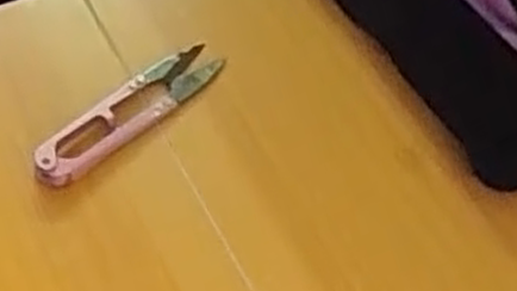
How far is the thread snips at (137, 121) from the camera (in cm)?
38.5
